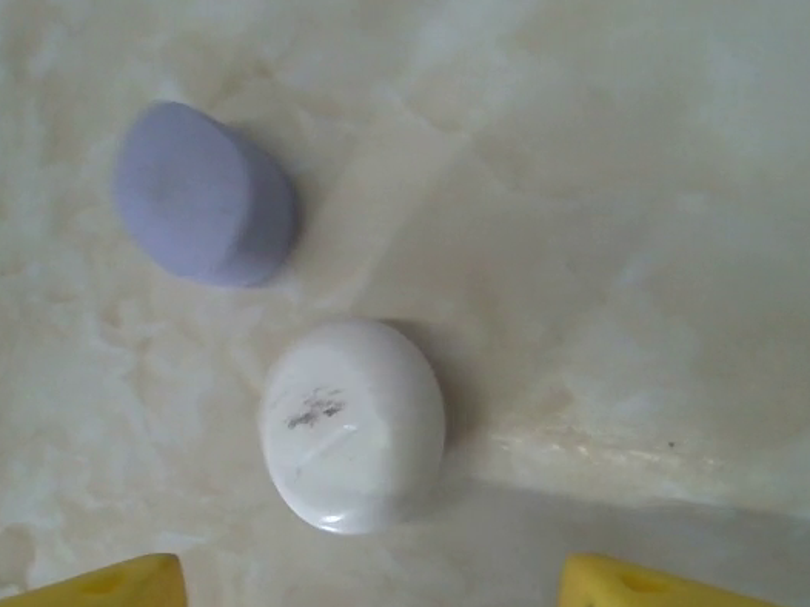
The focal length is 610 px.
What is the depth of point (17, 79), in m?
0.257
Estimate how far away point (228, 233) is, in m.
0.150
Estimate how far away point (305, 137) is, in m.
0.171
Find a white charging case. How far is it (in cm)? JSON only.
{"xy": [354, 424], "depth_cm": 13.2}
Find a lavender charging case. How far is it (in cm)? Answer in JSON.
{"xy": [202, 196], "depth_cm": 15.4}
